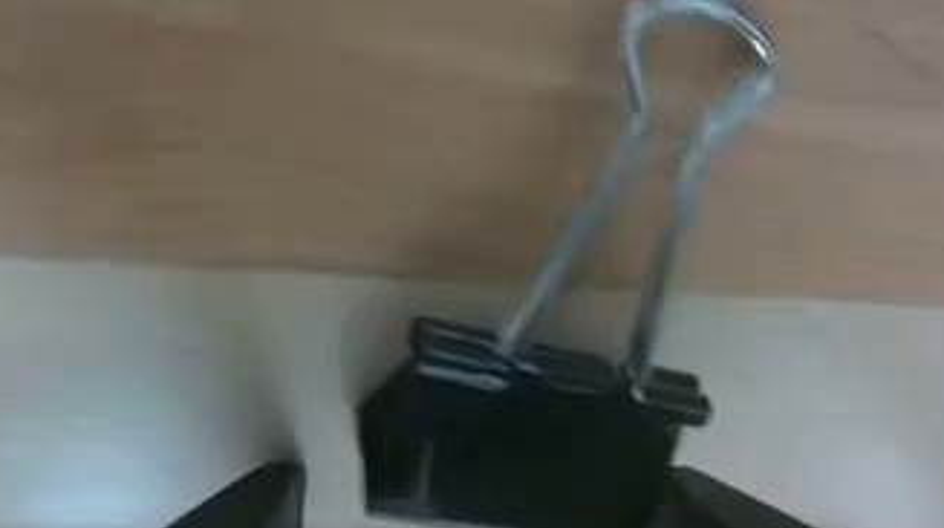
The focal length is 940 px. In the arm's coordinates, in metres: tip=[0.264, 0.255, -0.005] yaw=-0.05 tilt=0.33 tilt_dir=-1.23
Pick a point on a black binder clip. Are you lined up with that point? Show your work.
Black binder clip: pixel (518, 448)
Going straight down, the gripper lands at: (482, 495)
Offset right in the picture ≈ 0.004 m
Offset up in the picture ≈ 0.008 m
Picture right, in the arm's axes = (cos(yaw), sin(yaw)) = (cos(-0.05), sin(-0.05)) = (0.999, -0.050)
Picture up, in the arm's axes = (-sin(yaw), cos(yaw)) = (0.050, 0.999)
Move = offset right * picture right + offset up * picture up = 0.004 * (0.999, -0.050) + 0.008 * (0.050, 0.999) = (0.004, 0.008) m
Target = tip + move = (0.264, 0.255) + (0.004, 0.008) = (0.268, 0.263) m
Length of the move = sqrt(0.004^2 + 0.008^2) = 0.009 m
Lined up (within 0.02 m)? 0.009 < 0.02, so yes
